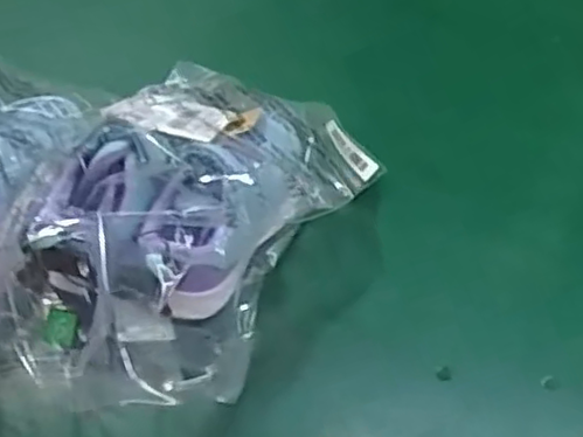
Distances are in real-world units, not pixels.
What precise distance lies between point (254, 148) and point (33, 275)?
167 millimetres

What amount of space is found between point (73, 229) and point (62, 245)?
0.012m

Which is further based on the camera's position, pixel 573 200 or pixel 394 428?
pixel 573 200

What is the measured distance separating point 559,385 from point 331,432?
0.149 meters

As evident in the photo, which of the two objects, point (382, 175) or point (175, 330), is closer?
point (175, 330)

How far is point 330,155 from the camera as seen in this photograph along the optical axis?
22.10 inches

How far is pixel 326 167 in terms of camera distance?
550 mm

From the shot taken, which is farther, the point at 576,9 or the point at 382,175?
the point at 576,9

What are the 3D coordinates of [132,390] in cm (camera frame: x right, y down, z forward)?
(-9.9, 10.7, 47.9)

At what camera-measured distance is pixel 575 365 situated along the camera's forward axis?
1.643ft

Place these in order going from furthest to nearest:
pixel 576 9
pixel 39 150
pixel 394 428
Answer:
1. pixel 576 9
2. pixel 39 150
3. pixel 394 428

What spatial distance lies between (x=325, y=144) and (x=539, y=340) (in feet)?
0.654

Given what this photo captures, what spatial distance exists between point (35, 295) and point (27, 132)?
128 mm

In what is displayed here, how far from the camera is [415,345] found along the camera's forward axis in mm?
506

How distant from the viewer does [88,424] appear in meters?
0.472

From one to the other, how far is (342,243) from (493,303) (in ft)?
0.363

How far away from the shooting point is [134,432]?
0.470m

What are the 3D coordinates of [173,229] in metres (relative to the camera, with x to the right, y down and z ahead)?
(-0.072, 0.007, 0.469)

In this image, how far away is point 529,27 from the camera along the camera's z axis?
708 mm

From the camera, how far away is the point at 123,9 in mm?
862

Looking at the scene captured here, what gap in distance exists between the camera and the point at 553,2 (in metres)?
0.735

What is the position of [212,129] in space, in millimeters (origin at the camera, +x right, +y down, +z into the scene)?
(-57, -64, 551)

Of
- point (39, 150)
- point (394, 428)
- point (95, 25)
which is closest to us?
point (394, 428)
